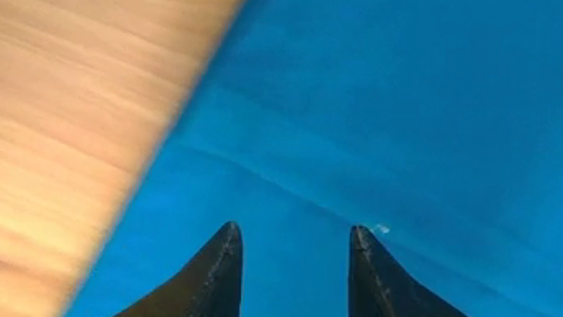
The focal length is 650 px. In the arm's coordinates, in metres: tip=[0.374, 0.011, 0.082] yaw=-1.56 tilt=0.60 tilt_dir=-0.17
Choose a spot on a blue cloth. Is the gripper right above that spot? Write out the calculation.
Blue cloth: at (494, 58)
Spot straight below the gripper: (268, 163)
Offset right in the image ~ 0.074 m
Offset up in the image ~ 0.035 m
Image right, in the arm's axes = (cos(yaw), sin(yaw)) = (cos(-1.56), sin(-1.56)) = (0.011, -1.000)
Image up, in the arm's axes = (-sin(yaw), cos(yaw)) = (1.000, 0.011)
Move = offset right * image right + offset up * image up = 0.074 * (0.011, -1.000) + 0.035 * (1.000, 0.011) = (0.036, -0.074) m
New position = tip + move = (0.374, 0.011) + (0.036, -0.074) = (0.410, -0.063) m
Distance to move = sqrt(0.036**2 + (-0.074)**2) = 0.082 m
Lined up (within 0.02 m)? 0.082 >= 0.02, so no
